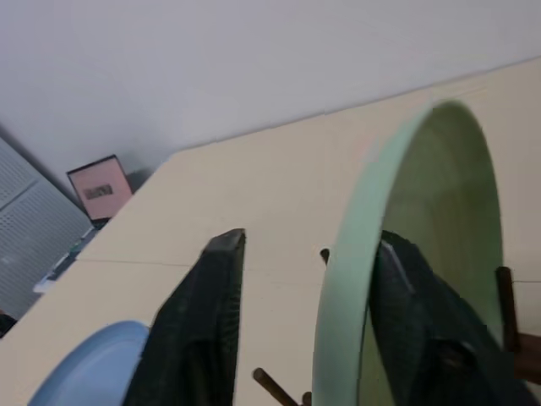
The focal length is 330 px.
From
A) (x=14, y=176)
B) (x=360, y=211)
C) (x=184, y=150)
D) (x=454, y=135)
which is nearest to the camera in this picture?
(x=360, y=211)

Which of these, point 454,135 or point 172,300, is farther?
point 454,135

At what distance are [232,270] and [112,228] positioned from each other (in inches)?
27.36

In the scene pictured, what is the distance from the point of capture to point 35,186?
1.123m

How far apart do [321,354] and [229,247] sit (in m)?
0.033

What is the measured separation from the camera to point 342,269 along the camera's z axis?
0.081 m

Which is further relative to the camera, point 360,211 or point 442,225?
point 442,225

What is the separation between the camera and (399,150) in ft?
0.311

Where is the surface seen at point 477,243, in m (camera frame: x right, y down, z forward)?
(0.118, 0.023, 0.185)

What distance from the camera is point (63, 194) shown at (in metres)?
1.206

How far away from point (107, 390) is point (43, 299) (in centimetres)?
33.1

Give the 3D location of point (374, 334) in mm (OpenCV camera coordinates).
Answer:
(26, 32, 80)

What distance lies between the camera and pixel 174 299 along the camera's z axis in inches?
2.70

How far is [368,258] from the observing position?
7.9 centimetres

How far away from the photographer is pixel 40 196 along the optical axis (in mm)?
1132

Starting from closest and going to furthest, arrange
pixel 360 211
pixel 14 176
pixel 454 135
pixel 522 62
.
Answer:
pixel 360 211
pixel 454 135
pixel 522 62
pixel 14 176

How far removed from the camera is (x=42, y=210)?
113.5 cm

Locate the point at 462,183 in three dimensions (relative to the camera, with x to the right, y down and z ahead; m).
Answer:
(0.103, -0.010, 0.173)

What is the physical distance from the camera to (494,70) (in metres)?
0.463

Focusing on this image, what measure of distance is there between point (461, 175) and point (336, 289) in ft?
0.421

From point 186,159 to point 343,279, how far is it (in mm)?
748

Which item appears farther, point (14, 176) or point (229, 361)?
point (14, 176)

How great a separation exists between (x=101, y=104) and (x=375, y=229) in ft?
3.012
